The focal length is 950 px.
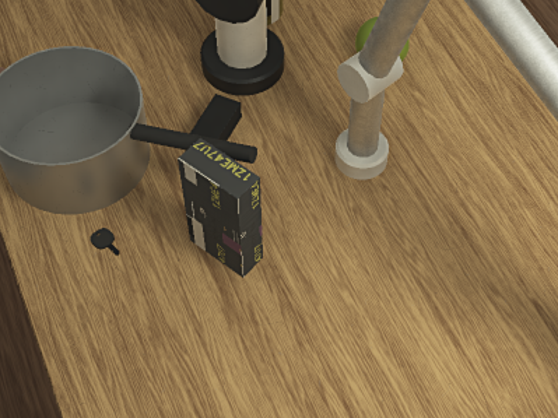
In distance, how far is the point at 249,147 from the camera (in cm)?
118.1

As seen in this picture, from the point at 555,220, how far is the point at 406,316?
0.866 feet

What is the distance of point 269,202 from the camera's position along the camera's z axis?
131.0 cm

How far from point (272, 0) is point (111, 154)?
38.8cm

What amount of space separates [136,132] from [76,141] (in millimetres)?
164

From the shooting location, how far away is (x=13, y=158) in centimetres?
121.5

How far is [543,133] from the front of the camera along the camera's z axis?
1.374 meters

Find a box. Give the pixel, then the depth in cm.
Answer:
(223, 206), 113.2 cm

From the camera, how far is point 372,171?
1.312 meters

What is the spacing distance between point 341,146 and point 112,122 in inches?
13.03

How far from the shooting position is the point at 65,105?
4.594 ft

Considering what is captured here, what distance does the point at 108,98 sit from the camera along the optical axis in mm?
1387

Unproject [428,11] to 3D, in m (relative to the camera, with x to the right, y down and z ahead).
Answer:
(0.241, -0.319, 1.513)

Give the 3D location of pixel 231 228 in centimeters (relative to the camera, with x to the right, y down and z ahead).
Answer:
(-5.7, 2.3, 116.1)

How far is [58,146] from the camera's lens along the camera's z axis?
1.360 meters
